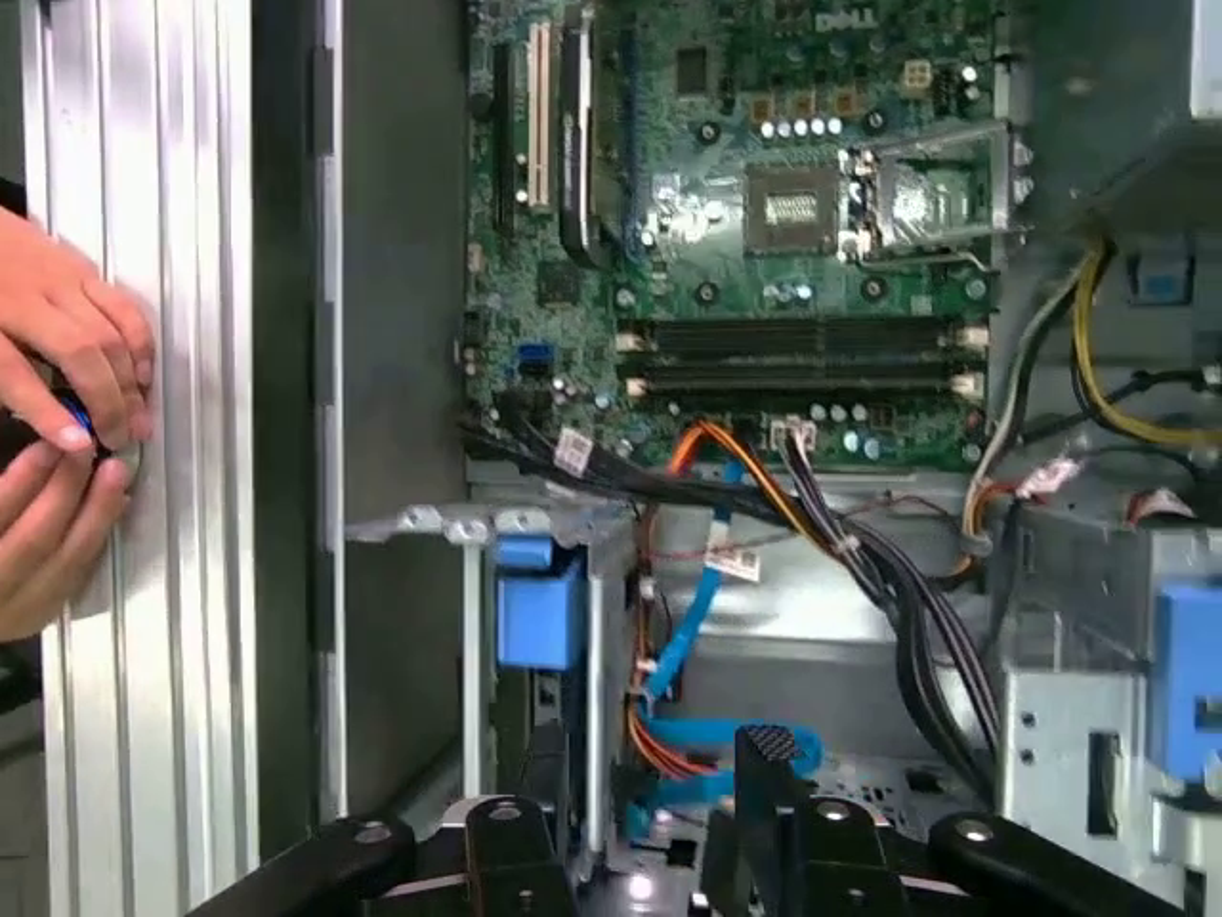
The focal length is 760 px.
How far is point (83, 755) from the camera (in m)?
0.46
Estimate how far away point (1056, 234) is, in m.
0.30
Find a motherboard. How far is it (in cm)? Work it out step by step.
Location: (736, 201)
Edge pixels: (470, 234), (995, 234)
Size in the image = 995 - 470 = 525 px
True size ≈ 24.2 cm
Depth = focal length * true size / size in the image = 760 * 24.2 / 525 = 35.0 cm
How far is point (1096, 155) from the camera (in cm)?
24.5
